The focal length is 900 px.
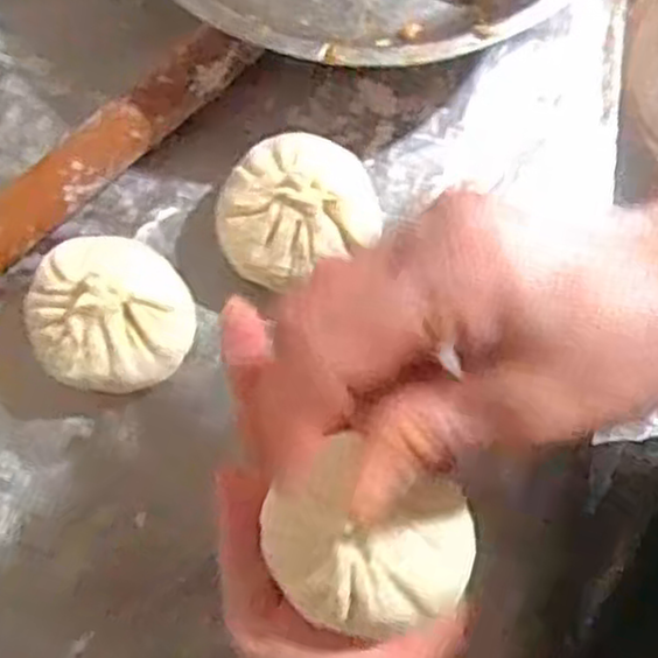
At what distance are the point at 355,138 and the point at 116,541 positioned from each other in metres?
0.213

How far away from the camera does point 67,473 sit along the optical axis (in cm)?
40.0

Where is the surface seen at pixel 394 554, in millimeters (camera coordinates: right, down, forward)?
(20, 67, 273)

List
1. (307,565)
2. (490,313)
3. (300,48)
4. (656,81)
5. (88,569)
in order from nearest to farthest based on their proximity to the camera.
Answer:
(490,313), (307,565), (300,48), (88,569), (656,81)

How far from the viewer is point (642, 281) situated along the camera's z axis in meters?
0.218

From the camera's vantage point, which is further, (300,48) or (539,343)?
(300,48)

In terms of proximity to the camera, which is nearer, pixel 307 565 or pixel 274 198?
pixel 307 565

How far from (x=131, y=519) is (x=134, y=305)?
0.324ft

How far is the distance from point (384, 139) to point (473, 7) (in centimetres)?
7.7

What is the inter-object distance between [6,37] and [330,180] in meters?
0.184

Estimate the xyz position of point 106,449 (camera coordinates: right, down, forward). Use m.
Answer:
(-0.098, 0.053, 0.402)

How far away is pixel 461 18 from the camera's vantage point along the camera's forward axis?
42.7 centimetres

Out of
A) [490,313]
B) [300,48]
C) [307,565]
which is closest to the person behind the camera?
[490,313]

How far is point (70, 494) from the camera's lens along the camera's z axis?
0.399 metres

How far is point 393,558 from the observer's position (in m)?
0.273

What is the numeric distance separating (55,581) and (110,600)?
0.025 meters

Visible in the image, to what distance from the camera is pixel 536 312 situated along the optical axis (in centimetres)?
20.8

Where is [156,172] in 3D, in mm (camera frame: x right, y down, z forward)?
(-81, -74, 421)

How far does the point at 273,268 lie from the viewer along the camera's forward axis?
15.18 inches

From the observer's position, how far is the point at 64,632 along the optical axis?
0.392 meters

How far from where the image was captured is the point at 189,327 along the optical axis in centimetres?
38.0

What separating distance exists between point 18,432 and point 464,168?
0.238 metres

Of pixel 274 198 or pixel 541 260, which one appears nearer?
pixel 541 260
